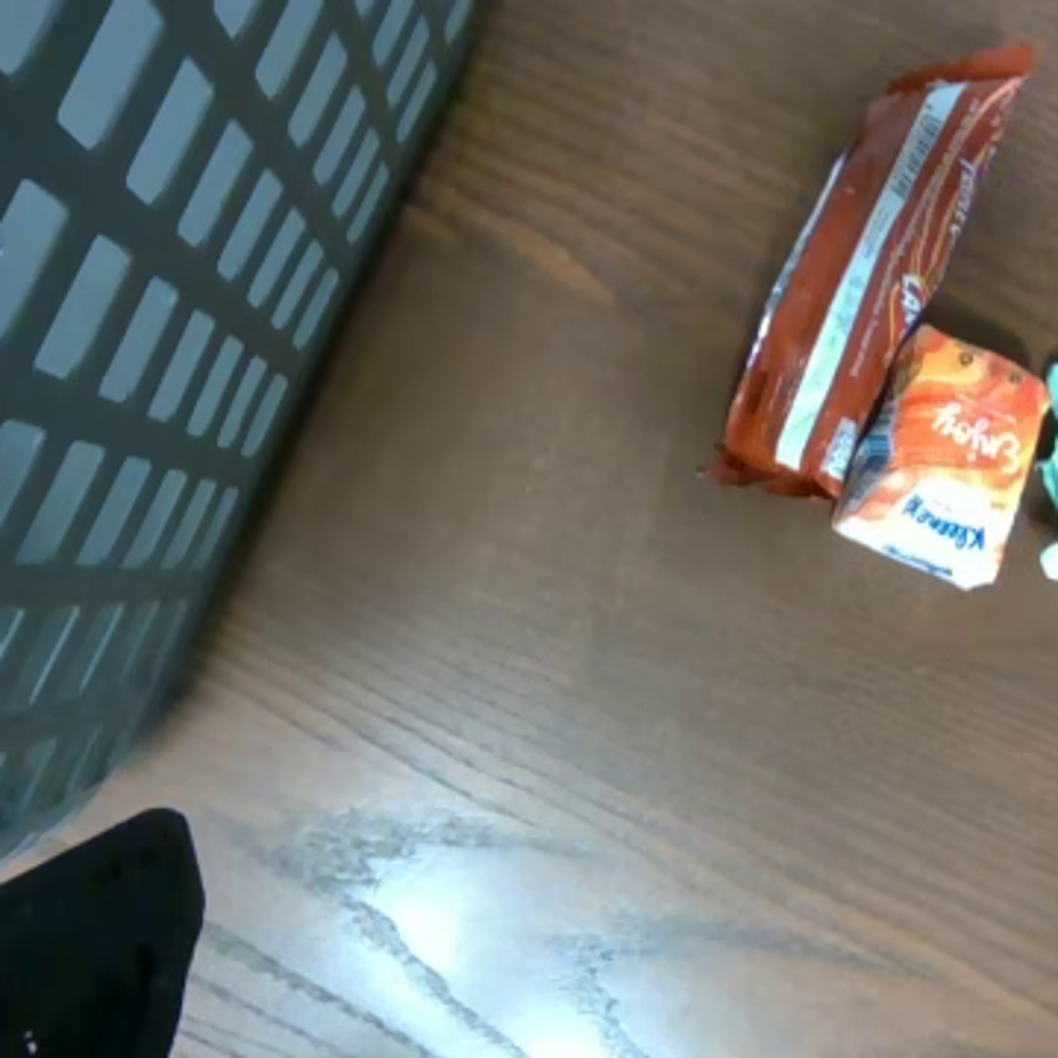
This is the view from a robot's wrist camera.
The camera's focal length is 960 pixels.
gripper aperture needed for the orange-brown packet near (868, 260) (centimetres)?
Roughly 4.8 centimetres.
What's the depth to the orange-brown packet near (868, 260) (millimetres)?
Roughly 312 millimetres.
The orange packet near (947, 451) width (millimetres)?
Roughly 52 millimetres.
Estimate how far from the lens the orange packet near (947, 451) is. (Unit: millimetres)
Roughly 305 millimetres.
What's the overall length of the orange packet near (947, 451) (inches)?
Roughly 2.9 inches.
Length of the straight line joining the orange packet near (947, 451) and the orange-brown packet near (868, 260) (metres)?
Roughly 0.068 metres.
